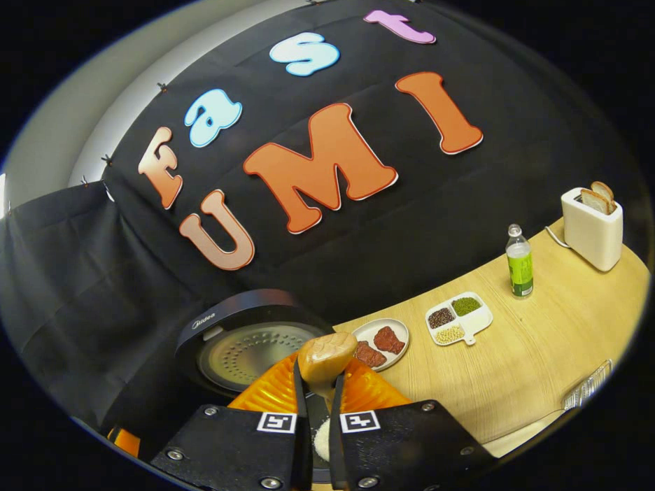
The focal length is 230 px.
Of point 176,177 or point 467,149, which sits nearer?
point 467,149

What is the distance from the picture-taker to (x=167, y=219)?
791 mm

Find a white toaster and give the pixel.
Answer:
(594, 226)

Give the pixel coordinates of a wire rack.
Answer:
[586, 394]

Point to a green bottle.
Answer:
[520, 264]

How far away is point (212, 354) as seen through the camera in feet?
0.735

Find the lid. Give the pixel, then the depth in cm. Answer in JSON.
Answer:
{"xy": [247, 350], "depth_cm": 25.5}

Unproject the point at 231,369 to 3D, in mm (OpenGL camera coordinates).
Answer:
(-137, -204, -252)

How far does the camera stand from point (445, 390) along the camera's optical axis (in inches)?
12.15

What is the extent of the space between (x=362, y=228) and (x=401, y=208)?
0.450 ft

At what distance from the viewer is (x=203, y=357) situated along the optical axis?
0.215 m

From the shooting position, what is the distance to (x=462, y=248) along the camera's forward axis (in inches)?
25.17

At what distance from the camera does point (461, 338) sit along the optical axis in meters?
0.410

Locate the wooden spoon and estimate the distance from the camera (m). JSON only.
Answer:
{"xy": [324, 354], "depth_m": 0.103}

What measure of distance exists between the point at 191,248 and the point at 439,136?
1080 millimetres

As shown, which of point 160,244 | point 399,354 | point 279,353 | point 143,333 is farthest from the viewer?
point 160,244

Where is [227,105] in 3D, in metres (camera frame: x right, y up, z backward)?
(-0.329, 0.546, -0.552)

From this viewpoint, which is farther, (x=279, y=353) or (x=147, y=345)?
(x=147, y=345)

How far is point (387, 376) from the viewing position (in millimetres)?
437

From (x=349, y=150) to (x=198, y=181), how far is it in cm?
54.1

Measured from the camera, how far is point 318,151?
0.587 m

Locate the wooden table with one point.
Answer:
(523, 352)

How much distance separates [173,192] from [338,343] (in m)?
0.913
